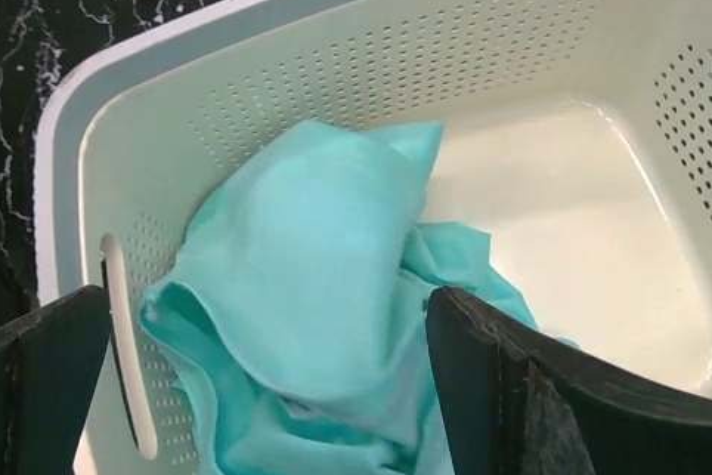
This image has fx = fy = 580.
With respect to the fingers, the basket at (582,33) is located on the right.
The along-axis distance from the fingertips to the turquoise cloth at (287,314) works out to 0.061 meters.
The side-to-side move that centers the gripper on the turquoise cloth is 0.003 meters to the right.
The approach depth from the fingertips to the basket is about 0.233 meters.
